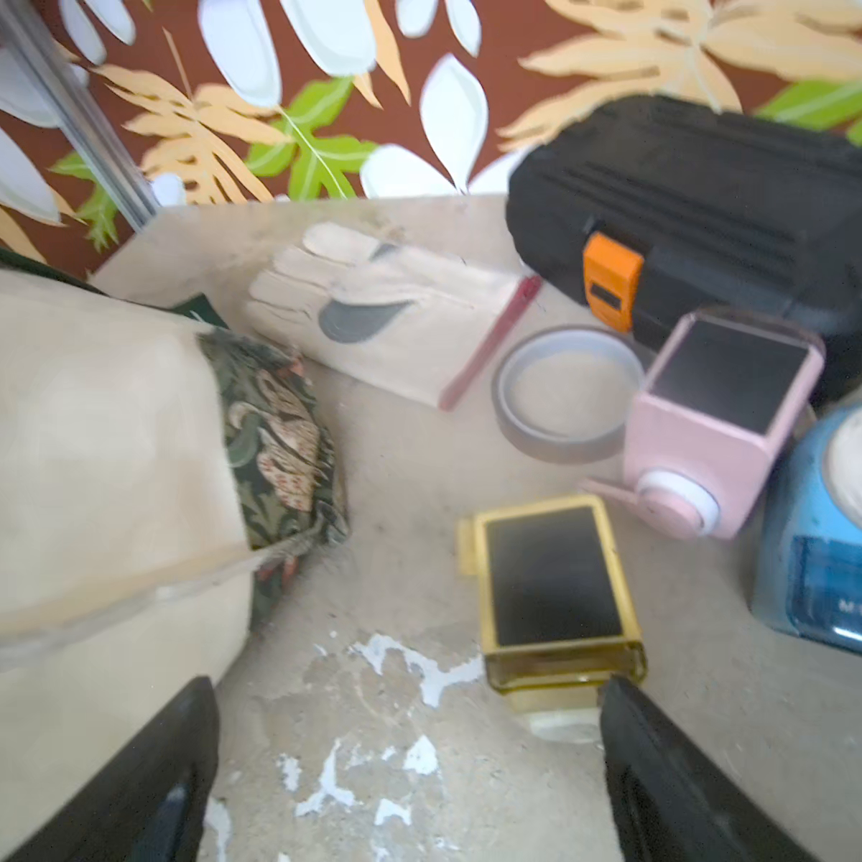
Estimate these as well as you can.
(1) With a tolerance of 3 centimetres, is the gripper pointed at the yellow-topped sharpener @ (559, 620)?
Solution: Nope
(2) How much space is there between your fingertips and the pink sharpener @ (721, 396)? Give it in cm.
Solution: About 16.4 centimetres
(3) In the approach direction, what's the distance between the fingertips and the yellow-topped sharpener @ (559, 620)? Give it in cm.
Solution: About 4.8 centimetres
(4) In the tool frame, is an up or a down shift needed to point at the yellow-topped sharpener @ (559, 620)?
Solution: Down
